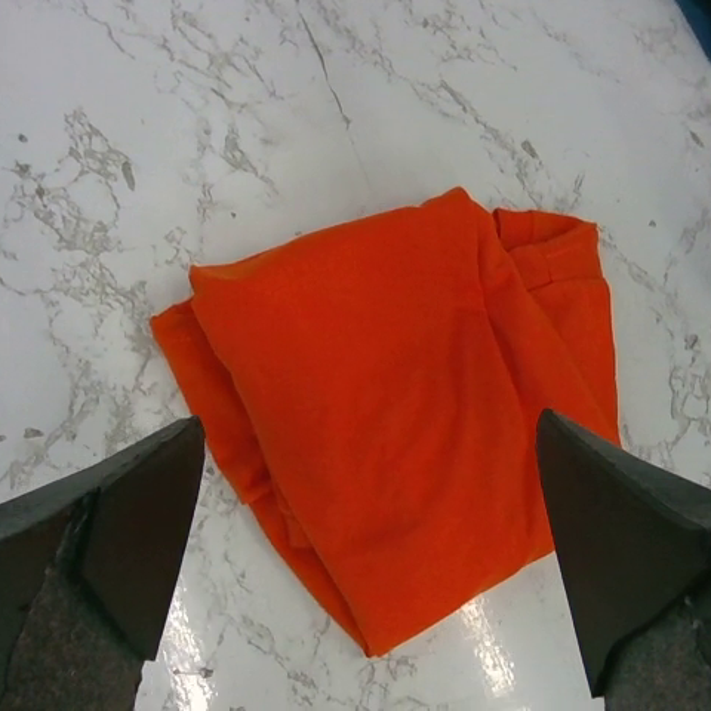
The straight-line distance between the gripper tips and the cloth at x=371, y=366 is 14.2cm.
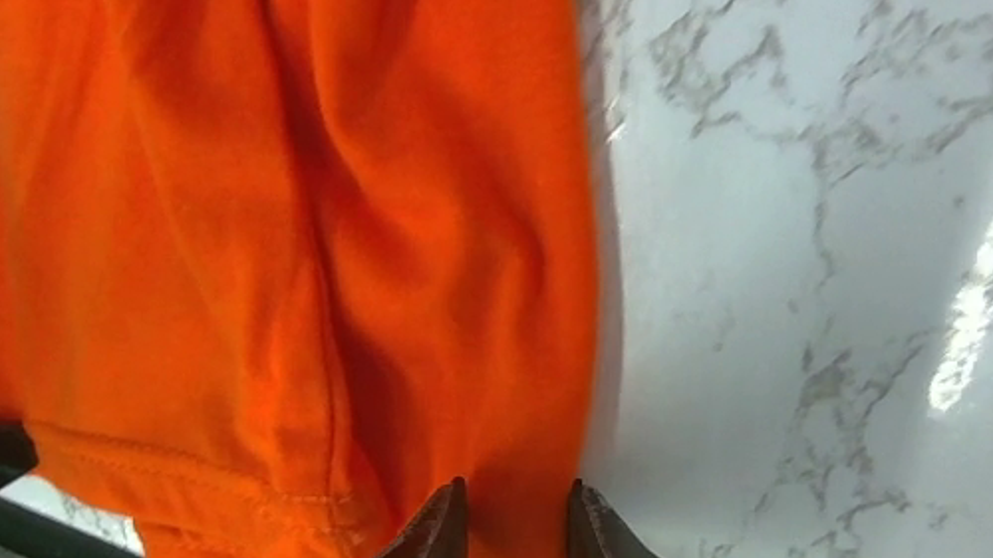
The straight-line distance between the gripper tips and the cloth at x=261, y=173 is 7.9cm.
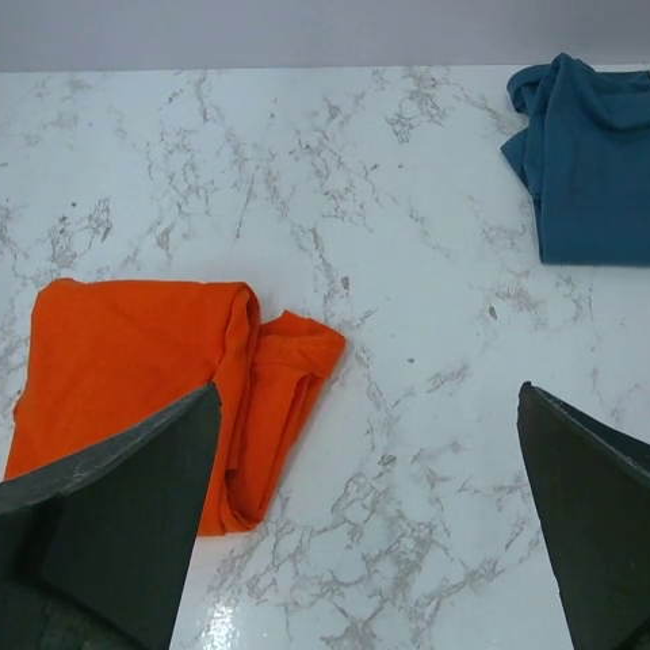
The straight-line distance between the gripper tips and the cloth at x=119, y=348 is 31.6cm.
